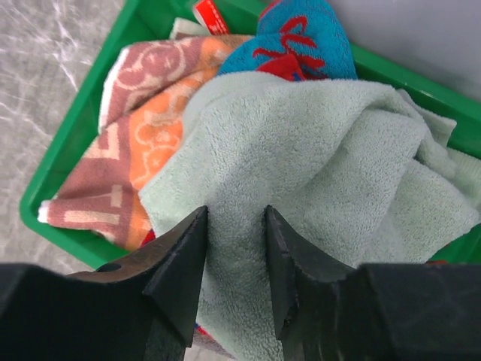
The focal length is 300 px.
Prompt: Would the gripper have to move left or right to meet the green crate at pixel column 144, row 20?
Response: left

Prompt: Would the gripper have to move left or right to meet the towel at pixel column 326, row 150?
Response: right

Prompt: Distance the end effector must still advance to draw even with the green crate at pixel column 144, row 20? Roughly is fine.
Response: about 7 inches

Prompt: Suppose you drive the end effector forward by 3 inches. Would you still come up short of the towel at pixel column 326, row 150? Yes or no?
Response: no

